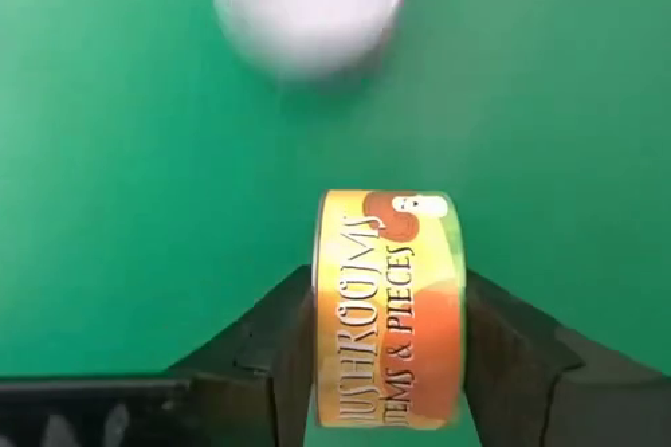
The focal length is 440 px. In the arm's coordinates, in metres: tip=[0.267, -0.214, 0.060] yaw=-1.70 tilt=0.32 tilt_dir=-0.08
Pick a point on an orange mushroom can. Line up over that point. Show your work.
Orange mushroom can: pixel (388, 261)
Spot straight below the gripper: (383, 285)
Gap right in the image ≈ 0.000 m
Gap up in the image ≈ 0.009 m
Image right, in the arm's axes = (cos(yaw), sin(yaw)) = (cos(-1.70), sin(-1.70)) = (-0.129, -0.992)
Image up, in the arm's axes = (-sin(yaw), cos(yaw)) = (0.992, -0.129)
Move = gap right * image right + gap up * image up = 0.000 * (-0.129, -0.992) + 0.009 * (0.992, -0.129) = (0.009, -0.001) m
Goal = tip + move = (0.267, -0.214) + (0.009, -0.001) = (0.276, -0.215) m
Length of the move = sqrt(0.009^2 + (-0.001)^2) = 0.009 m
Lined up to begin with (within 0.02 m)? 0.009 < 0.02, so yes
